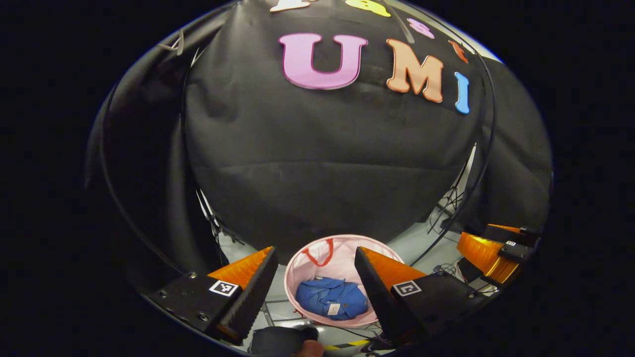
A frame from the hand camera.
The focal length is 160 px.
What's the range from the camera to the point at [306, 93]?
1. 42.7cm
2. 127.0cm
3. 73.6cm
1
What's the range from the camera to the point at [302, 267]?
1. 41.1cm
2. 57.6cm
1
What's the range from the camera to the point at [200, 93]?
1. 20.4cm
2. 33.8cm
2
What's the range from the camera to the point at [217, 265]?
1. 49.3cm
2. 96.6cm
1
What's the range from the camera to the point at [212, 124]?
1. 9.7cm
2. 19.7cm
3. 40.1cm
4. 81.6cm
3
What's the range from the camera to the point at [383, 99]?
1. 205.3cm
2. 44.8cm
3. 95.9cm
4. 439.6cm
2
